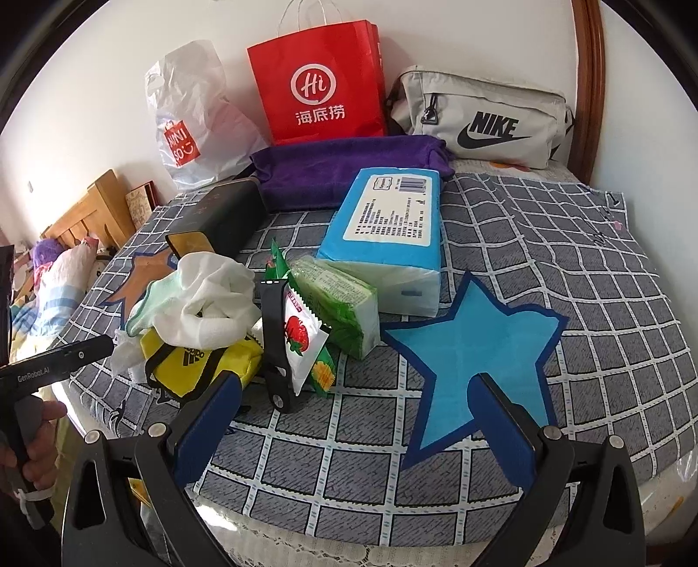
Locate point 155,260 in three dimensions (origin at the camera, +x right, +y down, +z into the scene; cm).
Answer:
(-31.0, -5.7, 33.0)

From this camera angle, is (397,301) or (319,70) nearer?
(397,301)

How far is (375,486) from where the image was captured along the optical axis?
0.130 meters

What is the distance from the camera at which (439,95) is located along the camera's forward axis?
1.160 ft

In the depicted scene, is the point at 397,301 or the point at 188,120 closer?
the point at 397,301

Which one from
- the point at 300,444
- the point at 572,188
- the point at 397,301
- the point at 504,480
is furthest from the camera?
the point at 572,188

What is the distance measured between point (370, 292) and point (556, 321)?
0.157 m

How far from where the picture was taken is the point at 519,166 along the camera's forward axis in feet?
1.293

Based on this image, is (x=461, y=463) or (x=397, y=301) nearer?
(x=461, y=463)

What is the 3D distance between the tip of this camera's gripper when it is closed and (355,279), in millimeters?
62

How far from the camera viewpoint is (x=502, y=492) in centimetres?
11.1

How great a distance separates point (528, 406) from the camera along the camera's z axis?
0.466ft

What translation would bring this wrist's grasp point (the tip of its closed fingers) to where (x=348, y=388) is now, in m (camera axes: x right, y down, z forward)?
(-0.005, 0.027, 0.048)

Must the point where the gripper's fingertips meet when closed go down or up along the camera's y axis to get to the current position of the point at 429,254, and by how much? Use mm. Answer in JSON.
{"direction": "up", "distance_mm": 65}

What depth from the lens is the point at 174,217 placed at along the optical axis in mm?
427

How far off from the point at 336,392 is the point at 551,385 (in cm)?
15.6

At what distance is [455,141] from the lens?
0.394 meters

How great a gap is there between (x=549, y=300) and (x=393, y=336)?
5.48 inches

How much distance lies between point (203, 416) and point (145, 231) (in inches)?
20.95

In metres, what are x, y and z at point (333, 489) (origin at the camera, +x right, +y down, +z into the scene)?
(-0.013, 0.116, 0.132)

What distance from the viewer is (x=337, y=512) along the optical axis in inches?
4.74

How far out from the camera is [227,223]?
0.272 meters

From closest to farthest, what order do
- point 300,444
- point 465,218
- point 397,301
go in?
point 300,444 < point 397,301 < point 465,218

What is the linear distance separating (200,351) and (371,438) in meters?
0.140

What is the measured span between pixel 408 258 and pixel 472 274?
9.2 centimetres

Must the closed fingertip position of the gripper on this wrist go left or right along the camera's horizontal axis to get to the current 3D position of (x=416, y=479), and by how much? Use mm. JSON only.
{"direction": "right", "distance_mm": 35}

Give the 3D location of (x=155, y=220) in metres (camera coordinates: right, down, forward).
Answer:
(-0.409, -0.158, 0.425)
